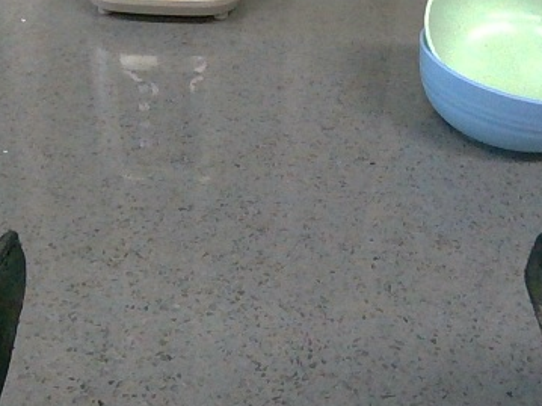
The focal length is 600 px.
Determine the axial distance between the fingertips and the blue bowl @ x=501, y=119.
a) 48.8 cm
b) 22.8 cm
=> b
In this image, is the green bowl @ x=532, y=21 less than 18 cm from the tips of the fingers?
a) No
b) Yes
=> a
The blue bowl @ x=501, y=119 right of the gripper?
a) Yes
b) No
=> a
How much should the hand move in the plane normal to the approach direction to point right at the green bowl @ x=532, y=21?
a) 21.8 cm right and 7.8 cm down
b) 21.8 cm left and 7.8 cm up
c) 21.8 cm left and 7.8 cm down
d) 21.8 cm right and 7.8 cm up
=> a
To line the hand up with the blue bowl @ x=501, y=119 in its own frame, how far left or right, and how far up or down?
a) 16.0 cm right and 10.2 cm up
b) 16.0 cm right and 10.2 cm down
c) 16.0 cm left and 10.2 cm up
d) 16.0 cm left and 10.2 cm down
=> b
